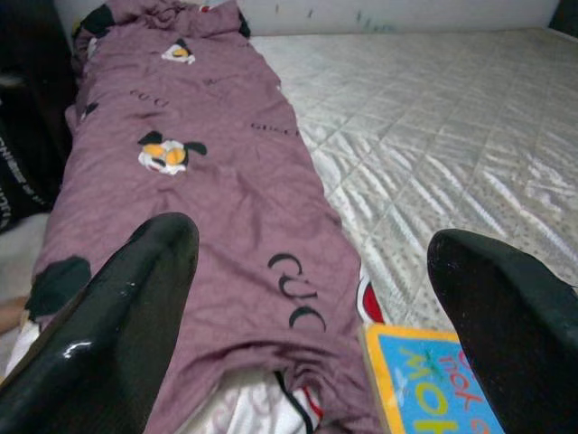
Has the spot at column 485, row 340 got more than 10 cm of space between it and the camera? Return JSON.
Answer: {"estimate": false}
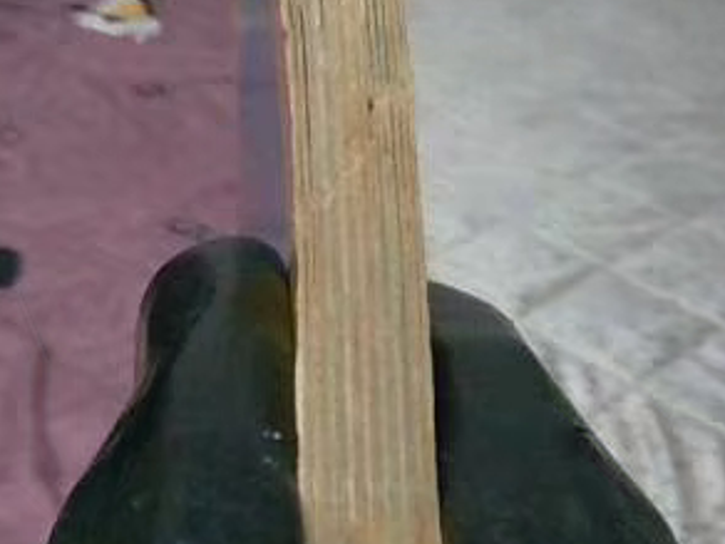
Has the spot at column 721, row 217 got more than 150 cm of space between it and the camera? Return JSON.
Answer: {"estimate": false}
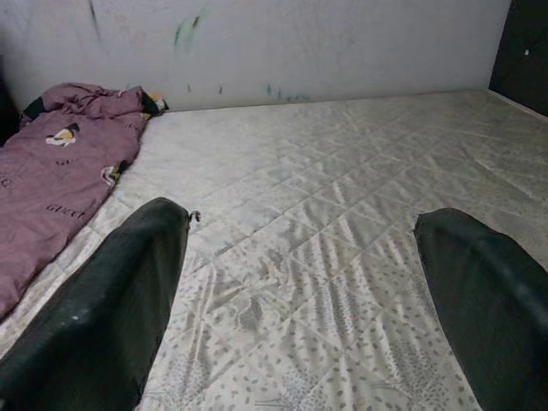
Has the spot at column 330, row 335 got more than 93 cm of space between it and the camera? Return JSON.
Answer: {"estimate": false}
